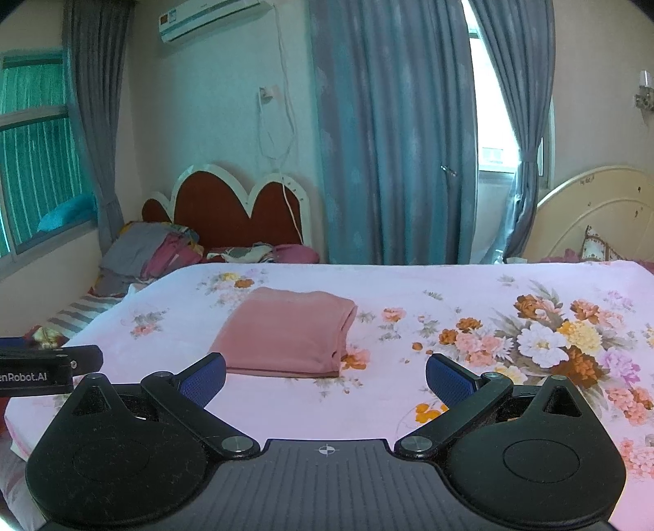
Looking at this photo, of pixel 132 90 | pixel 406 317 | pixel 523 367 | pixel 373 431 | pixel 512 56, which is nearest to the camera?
pixel 373 431

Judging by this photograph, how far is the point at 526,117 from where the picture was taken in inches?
44.20

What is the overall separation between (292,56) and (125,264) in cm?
157.2

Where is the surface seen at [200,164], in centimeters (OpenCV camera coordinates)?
(-80.9, -76.2, 177.8)

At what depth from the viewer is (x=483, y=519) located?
3.4cm

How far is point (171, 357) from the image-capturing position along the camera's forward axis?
1.768ft

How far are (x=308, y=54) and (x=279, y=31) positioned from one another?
0.871 feet

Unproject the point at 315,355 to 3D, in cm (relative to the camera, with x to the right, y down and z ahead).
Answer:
(-1.5, 13.0, 52.5)

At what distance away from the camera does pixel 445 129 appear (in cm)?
130.4

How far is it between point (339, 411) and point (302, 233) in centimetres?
146.2

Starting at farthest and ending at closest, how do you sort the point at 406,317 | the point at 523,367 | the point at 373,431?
the point at 406,317
the point at 523,367
the point at 373,431

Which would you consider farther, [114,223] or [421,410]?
[114,223]

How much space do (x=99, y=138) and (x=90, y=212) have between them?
0.542 metres

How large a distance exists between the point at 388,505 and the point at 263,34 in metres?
2.073

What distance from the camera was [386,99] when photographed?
52.29 inches

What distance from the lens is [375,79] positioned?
1.283 metres

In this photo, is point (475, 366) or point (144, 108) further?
point (144, 108)

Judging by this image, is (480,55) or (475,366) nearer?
(475,366)

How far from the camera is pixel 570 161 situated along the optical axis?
1.201 meters

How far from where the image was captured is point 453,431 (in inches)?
2.37

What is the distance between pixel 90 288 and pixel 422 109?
2228 millimetres

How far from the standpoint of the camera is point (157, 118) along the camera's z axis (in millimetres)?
1763

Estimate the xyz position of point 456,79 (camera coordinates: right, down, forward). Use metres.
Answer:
(0.656, -1.000, 1.159)
